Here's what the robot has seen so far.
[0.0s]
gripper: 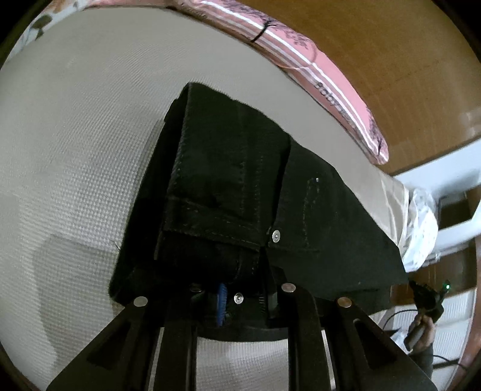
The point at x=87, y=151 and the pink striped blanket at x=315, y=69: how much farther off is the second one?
21.8 cm

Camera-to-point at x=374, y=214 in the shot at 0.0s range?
48.3 cm

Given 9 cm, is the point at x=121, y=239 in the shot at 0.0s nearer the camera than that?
nope

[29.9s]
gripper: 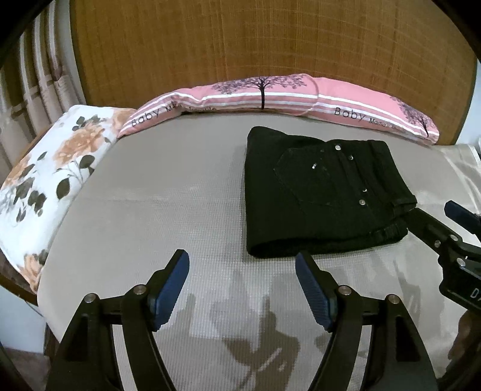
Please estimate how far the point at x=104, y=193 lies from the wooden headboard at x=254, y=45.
59.0 cm

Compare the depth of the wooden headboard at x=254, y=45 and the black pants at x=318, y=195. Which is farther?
the wooden headboard

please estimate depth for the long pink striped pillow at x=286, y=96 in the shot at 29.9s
38.9 cm

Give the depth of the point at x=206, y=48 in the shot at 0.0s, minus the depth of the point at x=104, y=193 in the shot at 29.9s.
-6.3 cm

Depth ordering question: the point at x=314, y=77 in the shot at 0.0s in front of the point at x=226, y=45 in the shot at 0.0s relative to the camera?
nope

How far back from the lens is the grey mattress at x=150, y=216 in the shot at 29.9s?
26.0 cm

